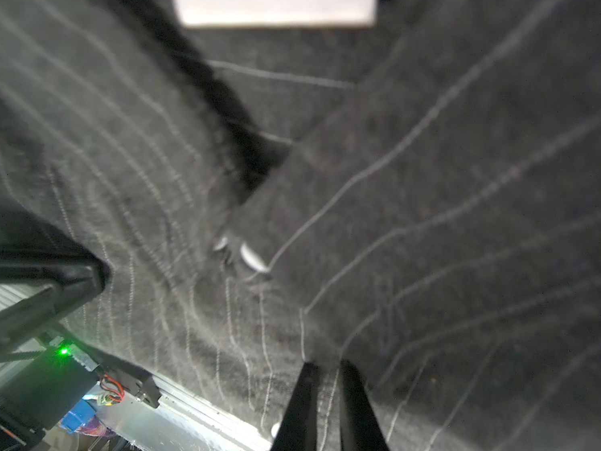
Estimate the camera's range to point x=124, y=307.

12.8 cm

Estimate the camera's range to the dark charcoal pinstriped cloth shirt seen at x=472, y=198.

4.6 cm

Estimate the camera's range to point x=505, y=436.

6.6 cm

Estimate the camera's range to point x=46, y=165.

9.0 cm

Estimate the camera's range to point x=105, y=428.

71.7 cm

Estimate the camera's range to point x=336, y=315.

7.6 cm

